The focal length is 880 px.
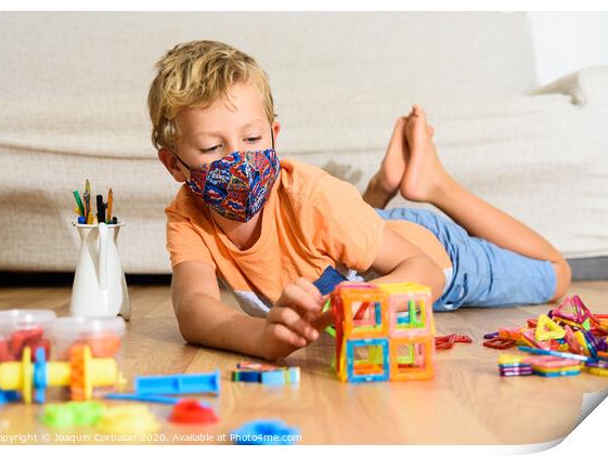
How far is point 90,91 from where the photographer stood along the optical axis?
2342 mm

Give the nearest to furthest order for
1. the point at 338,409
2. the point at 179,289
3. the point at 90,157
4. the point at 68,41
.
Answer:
the point at 338,409 < the point at 179,289 < the point at 90,157 < the point at 68,41

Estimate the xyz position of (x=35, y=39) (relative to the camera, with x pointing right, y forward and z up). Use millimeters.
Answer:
(-712, 2341, 499)

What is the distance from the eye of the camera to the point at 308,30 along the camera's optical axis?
8.28 ft

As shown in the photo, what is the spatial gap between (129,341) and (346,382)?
16.0 inches

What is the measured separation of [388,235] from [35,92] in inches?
53.0

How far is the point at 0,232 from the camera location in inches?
77.3

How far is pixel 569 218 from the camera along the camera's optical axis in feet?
6.65

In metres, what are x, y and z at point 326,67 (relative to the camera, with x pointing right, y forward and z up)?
(0.06, 2.48, 0.45)

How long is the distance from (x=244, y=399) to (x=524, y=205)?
1288 mm

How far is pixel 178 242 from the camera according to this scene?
128 centimetres

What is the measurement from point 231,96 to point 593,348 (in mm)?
567

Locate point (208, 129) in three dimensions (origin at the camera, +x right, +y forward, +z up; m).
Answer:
(-0.13, 1.19, 0.13)

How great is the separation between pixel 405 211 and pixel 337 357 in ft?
2.46

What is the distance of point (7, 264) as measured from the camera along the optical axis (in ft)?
6.44

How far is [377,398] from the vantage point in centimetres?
87

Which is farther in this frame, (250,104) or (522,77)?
(522,77)

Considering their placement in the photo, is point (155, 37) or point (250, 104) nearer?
point (250, 104)

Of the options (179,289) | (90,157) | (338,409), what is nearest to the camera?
(338,409)

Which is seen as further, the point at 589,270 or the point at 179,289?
the point at 589,270

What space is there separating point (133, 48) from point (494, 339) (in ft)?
5.27

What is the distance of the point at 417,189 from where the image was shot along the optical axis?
1649 mm

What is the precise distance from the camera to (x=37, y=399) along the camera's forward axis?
844 millimetres
